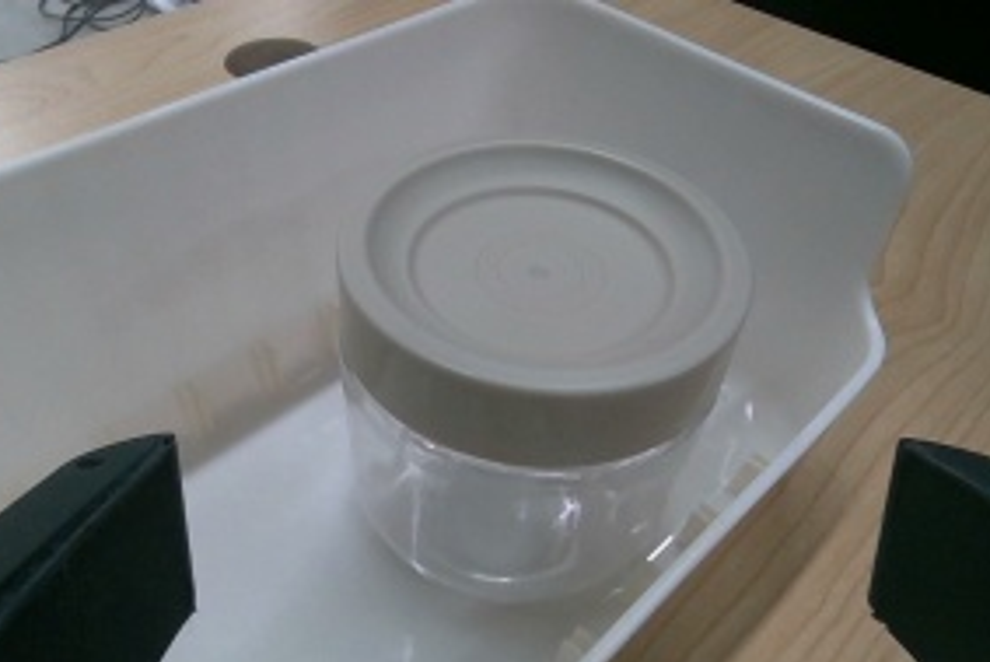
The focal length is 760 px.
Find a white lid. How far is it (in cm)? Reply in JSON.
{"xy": [543, 271], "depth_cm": 14.9}
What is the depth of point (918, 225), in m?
0.311
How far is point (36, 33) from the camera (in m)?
1.666
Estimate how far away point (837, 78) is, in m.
0.390
